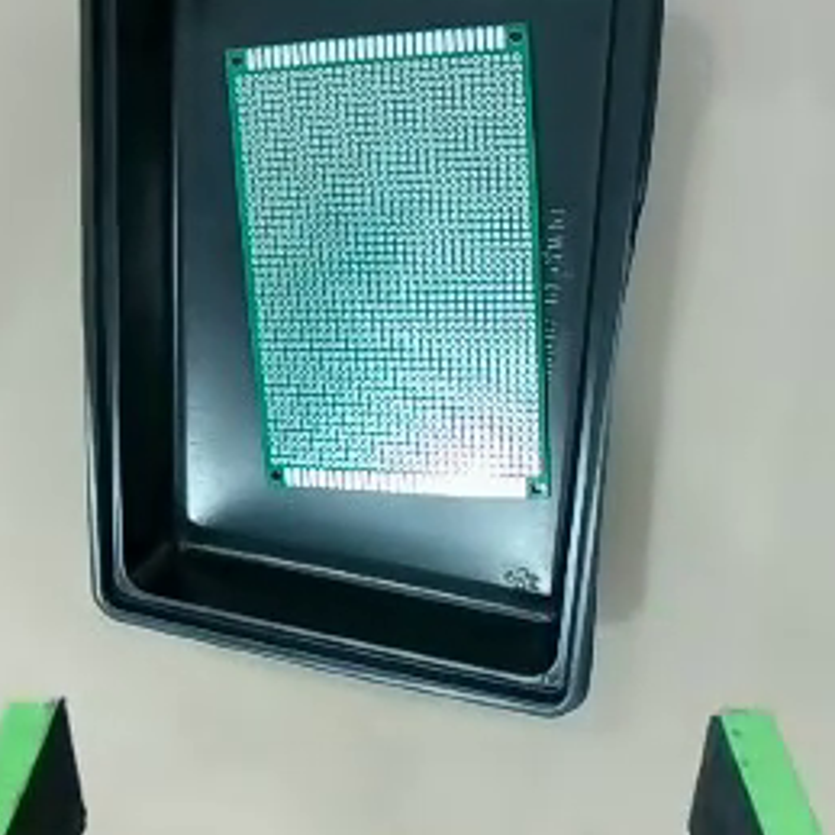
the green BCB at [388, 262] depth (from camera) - 29 cm
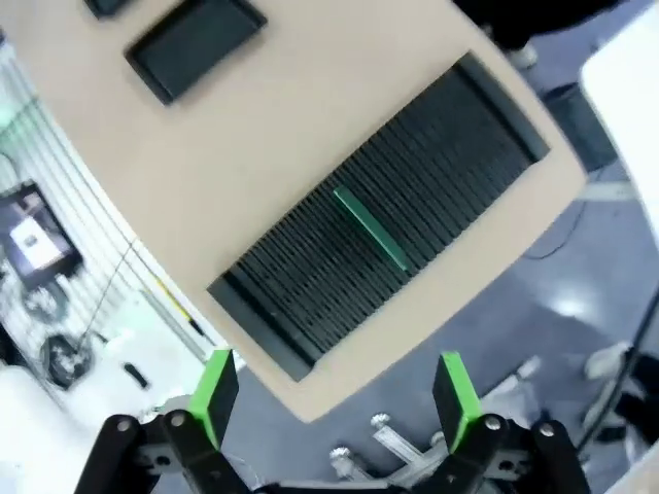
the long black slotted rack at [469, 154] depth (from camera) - 47 cm
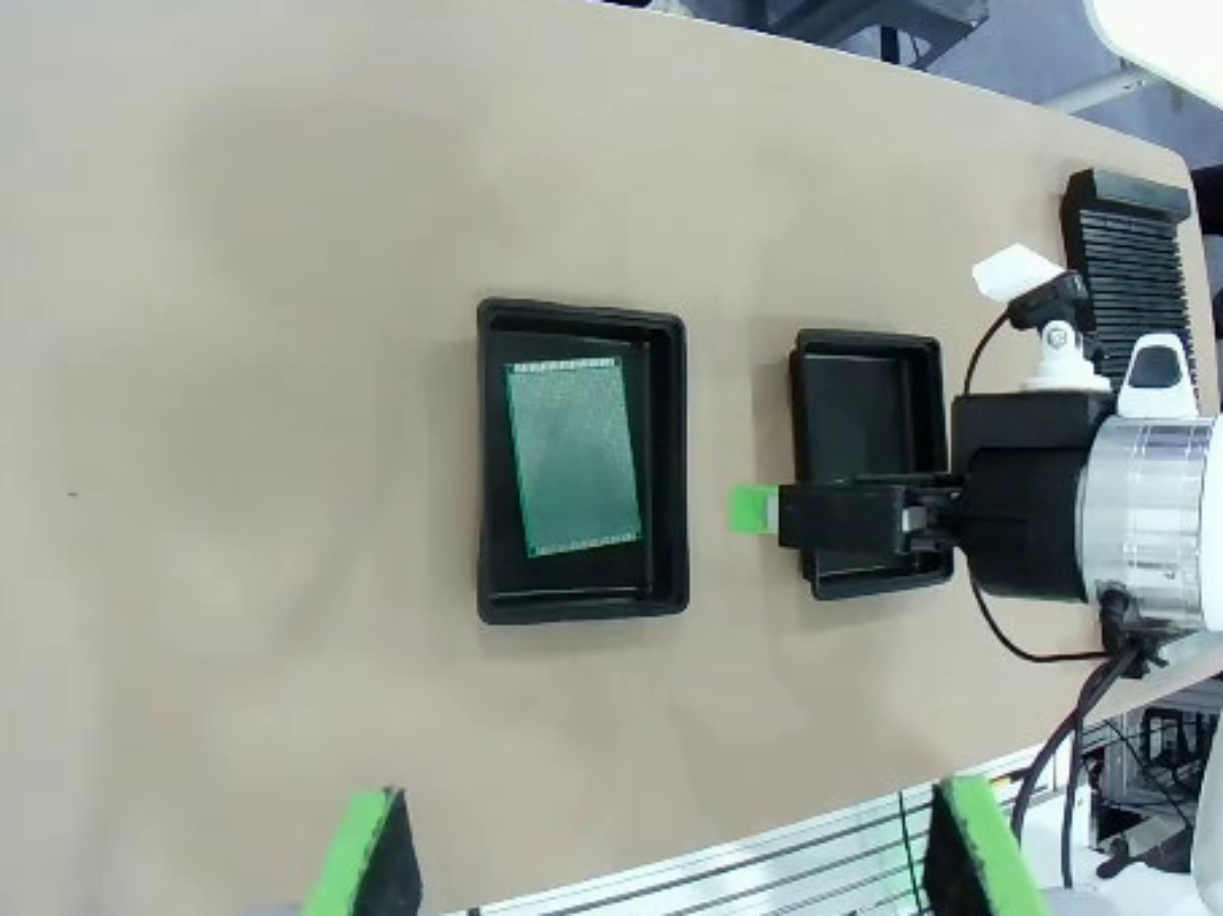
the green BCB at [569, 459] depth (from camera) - 61 cm
